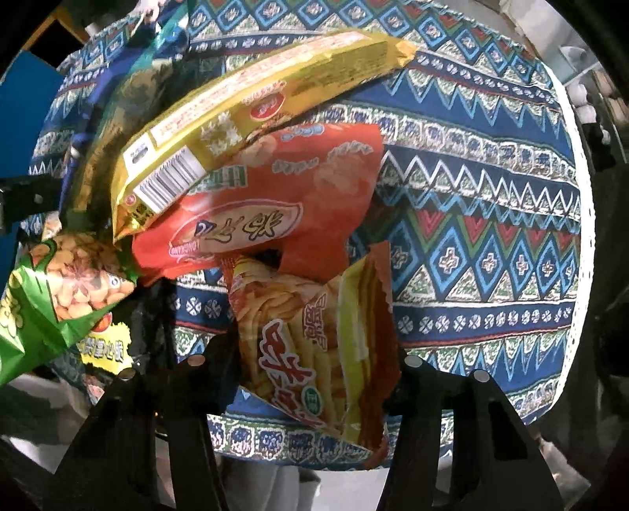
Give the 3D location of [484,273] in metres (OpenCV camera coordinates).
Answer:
(0.123, 0.013, 0.133)

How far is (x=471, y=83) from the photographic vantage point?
130 mm

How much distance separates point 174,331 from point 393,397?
12.8 cm

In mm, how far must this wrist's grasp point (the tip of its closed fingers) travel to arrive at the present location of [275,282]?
43

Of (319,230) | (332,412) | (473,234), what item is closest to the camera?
(332,412)

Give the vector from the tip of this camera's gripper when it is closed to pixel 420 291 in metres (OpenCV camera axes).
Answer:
(0.069, -0.014, 0.005)

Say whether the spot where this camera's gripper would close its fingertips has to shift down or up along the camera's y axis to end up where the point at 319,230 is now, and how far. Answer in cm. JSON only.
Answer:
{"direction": "up", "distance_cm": 4.6}

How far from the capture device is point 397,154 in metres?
0.137

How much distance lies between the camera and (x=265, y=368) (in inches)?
3.30

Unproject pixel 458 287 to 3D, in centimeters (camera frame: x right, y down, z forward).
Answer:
(9.9, 2.1, 13.4)

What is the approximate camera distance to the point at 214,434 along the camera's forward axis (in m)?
0.108

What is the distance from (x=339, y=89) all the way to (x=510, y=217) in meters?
0.150

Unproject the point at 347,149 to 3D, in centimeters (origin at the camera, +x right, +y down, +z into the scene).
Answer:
(2.0, -5.0, 10.7)

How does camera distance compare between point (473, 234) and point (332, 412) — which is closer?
point (332, 412)

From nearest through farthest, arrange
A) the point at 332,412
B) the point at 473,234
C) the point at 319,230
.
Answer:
1. the point at 332,412
2. the point at 319,230
3. the point at 473,234

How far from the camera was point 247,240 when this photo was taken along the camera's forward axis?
0.341ft

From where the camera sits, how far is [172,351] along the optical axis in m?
0.126

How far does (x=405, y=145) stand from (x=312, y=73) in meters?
0.076

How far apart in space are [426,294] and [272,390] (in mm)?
105

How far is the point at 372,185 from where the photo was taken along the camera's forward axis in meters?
0.100

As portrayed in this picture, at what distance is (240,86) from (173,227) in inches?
3.03

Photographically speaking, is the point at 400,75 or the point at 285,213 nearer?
the point at 285,213

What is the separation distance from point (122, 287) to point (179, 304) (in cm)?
4.5

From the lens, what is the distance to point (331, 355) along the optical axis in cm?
7.4

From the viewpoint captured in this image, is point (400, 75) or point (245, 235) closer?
point (245, 235)

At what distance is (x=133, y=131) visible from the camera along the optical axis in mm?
91

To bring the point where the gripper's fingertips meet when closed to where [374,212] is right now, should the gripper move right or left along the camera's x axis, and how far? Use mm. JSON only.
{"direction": "right", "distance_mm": 40}
